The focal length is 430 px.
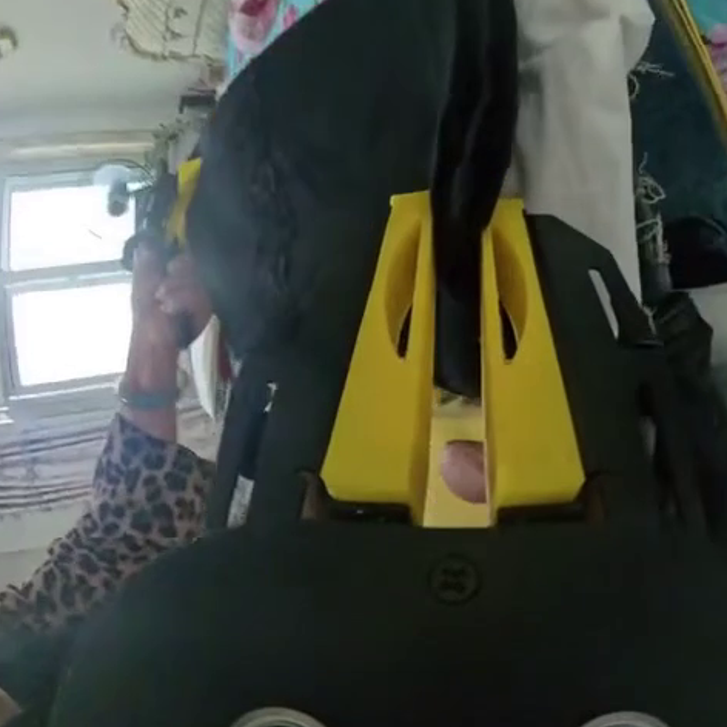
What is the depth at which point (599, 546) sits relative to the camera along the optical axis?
5.1 centimetres

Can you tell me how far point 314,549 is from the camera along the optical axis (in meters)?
0.06

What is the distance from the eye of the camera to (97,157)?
213.7 centimetres

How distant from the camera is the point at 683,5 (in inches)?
6.96

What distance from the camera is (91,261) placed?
7.363ft

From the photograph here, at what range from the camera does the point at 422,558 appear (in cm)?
5.6

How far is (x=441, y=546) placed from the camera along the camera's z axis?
0.184 feet
